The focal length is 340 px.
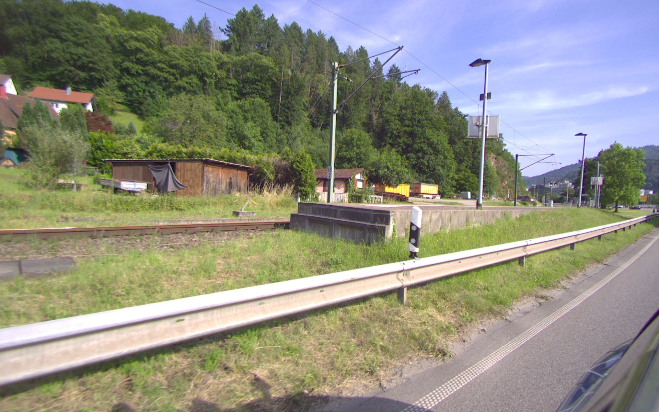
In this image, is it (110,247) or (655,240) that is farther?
(655,240)

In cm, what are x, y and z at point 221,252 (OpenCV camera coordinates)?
(-181, 86, 595)

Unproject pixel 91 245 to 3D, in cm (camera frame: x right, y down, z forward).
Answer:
(-381, 69, 555)

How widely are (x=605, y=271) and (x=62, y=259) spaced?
33.6 ft

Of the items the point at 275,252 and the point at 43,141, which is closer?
the point at 275,252

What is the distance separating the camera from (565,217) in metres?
13.7

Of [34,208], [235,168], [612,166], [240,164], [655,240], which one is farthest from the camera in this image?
[612,166]

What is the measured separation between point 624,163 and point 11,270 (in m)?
77.4

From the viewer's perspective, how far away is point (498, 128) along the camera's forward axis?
10559 mm

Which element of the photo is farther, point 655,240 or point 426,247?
point 655,240

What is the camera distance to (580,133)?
69.0 feet

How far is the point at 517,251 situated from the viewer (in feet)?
20.8

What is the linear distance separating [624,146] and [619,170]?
460cm

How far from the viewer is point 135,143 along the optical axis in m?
31.8

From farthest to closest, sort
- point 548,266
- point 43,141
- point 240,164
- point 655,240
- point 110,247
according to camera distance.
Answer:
point 240,164, point 43,141, point 655,240, point 548,266, point 110,247

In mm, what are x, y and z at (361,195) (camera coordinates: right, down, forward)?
(3083, -508, 29113)

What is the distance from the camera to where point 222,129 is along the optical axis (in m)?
67.1

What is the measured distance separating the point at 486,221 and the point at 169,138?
69.3m

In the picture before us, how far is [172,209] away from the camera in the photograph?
46.4 ft

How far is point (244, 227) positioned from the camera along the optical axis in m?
8.93

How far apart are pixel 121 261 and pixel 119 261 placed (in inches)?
4.1

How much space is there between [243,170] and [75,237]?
748 inches

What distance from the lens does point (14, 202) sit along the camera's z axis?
429 inches
